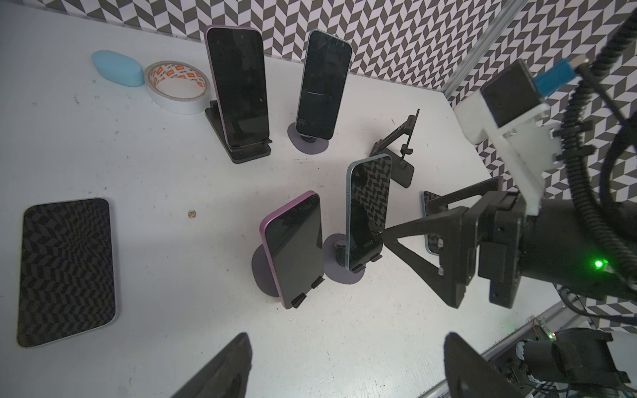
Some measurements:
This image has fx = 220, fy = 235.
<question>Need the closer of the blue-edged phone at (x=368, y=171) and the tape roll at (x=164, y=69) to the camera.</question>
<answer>The blue-edged phone.</answer>
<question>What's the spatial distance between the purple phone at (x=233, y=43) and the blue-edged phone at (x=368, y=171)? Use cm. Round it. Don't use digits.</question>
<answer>Twenty-three centimetres.</answer>
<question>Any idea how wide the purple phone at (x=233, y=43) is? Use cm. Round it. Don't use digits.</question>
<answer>Seven centimetres.</answer>
